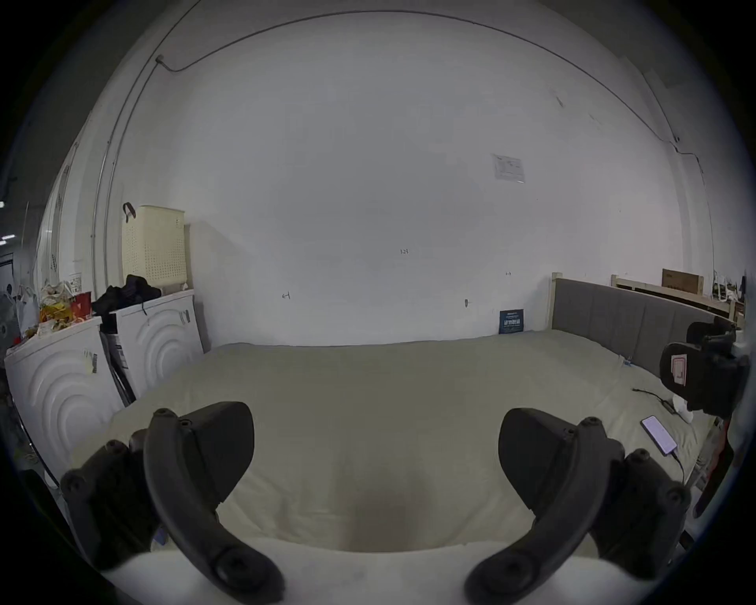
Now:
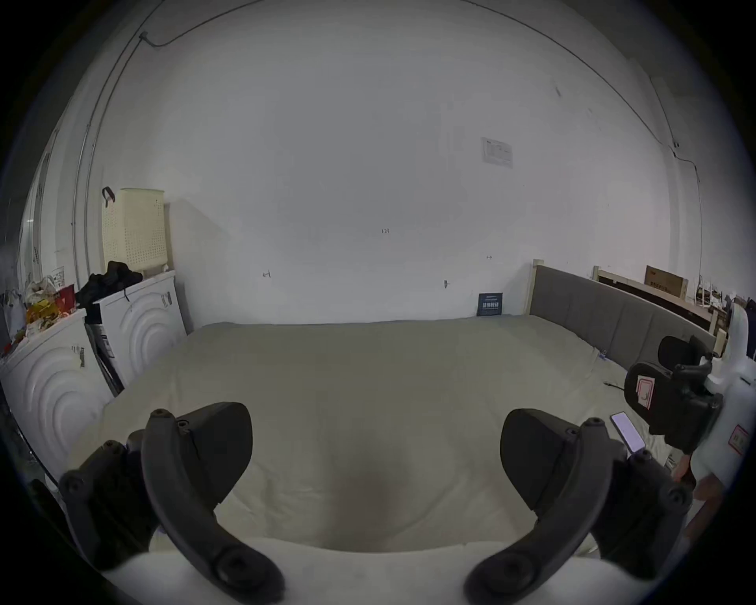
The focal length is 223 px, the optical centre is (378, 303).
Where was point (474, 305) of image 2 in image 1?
[495, 323]
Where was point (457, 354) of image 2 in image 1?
[481, 371]
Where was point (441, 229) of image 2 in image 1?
[458, 247]
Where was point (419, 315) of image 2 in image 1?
[440, 335]
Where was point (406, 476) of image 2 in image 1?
[433, 495]
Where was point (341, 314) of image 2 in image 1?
[361, 336]
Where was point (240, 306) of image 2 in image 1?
[259, 326]
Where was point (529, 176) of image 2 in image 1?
[540, 189]
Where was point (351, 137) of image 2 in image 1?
[366, 159]
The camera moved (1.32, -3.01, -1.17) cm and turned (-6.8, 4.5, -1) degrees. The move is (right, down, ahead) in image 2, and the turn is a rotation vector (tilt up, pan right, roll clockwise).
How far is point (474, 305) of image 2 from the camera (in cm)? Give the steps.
In image 1: (495, 323)
Lens distortion: too large to triangulate
Estimated depth ~ 125.0 cm
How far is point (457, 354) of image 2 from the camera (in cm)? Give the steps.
In image 1: (481, 371)
Lens distortion: too large to triangulate
Estimated depth ~ 81.4 cm
